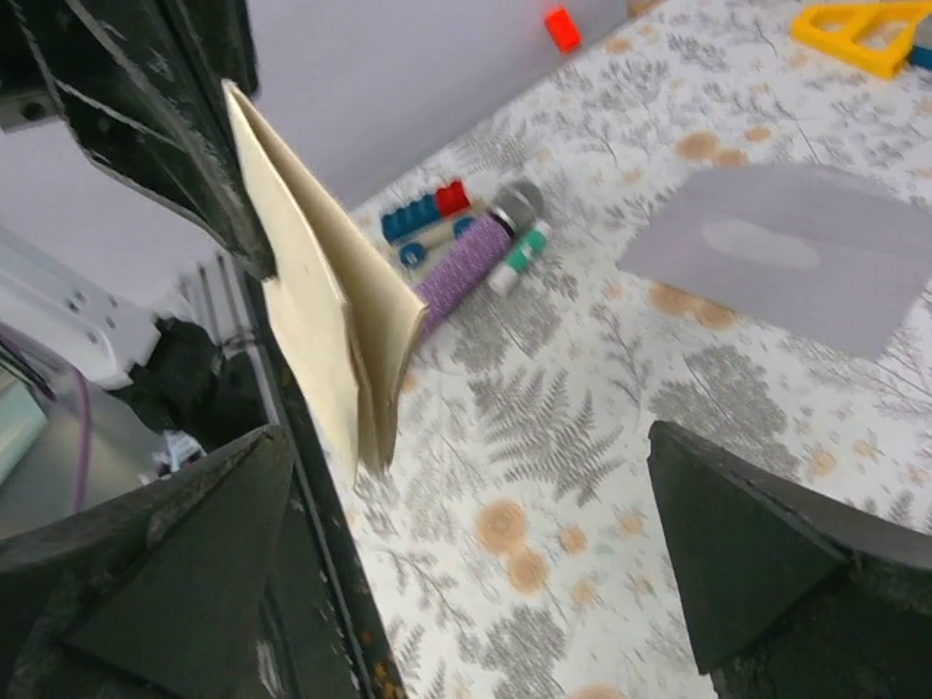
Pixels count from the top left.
- What would you say the width of the light grey envelope is?
A. 14.6 centimeters B. 21.6 centimeters
- B
- depth check: the light grey envelope vs the letter, which is farther
A. the letter B. the light grey envelope
- B
